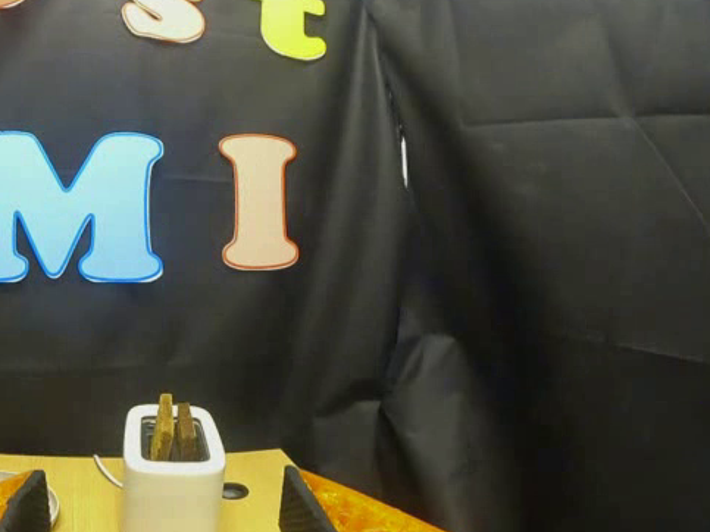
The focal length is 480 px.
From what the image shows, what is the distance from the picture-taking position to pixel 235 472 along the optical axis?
0.74m

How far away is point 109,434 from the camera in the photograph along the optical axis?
0.81 metres

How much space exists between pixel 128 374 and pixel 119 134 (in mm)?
551

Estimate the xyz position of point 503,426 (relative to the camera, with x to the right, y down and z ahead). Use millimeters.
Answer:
(328, 342, 859)

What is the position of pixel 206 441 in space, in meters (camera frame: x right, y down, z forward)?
(-0.172, 0.252, 0.532)

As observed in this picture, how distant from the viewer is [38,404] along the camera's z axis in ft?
2.36

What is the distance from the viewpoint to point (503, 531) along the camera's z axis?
2.555 feet

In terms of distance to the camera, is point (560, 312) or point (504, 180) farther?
point (504, 180)

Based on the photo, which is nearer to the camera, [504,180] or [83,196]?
[83,196]

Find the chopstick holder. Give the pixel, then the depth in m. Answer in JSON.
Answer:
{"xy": [172, 507], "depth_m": 0.460}

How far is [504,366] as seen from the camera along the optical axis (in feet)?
2.89

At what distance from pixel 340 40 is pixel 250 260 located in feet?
2.41

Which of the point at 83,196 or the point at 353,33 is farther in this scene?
the point at 353,33

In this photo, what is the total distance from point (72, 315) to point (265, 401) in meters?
0.48

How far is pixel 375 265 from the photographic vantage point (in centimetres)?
110.2

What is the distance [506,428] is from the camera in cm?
85.1

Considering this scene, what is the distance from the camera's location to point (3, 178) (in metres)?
0.66

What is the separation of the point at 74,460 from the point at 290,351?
538 millimetres
